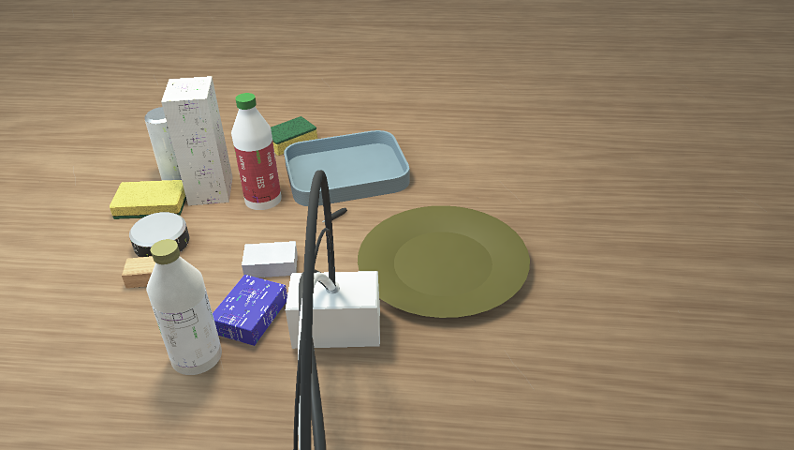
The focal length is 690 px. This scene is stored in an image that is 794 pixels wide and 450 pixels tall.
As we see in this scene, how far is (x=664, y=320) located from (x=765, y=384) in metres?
0.142

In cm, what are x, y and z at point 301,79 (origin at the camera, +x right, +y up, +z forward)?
(-21.2, 32.4, 153.5)

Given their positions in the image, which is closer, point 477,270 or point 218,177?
point 477,270

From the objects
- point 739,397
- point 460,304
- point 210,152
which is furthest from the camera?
point 210,152

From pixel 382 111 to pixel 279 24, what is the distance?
553 millimetres

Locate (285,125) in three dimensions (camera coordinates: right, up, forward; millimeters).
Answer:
(-213, 190, 1310)

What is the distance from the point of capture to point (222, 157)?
1.139 meters

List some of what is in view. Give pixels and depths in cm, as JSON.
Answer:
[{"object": "can", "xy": [158, 231], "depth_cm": 105.2}, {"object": "tray", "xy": [347, 166], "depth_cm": 124.1}]

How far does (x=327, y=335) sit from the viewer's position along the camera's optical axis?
885 millimetres

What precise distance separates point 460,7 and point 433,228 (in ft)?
3.192

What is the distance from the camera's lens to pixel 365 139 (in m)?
1.291

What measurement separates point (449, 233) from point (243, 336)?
1.174ft

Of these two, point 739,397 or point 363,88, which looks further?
point 363,88

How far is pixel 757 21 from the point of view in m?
1.729

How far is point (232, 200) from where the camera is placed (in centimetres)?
117.3

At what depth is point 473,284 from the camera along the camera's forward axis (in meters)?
0.985

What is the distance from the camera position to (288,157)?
1255 millimetres

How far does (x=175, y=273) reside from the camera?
2.597 ft
